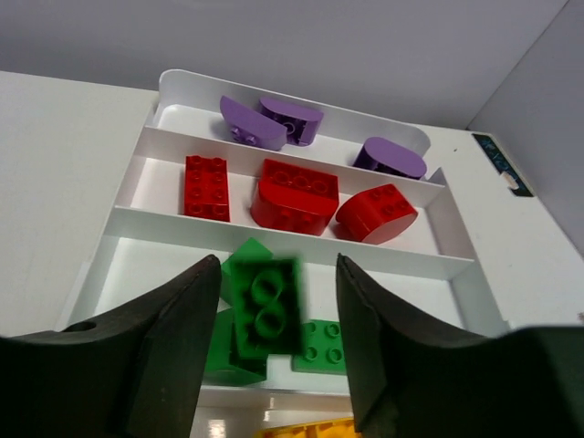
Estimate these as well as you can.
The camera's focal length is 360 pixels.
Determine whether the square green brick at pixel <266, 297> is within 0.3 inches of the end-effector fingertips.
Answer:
No
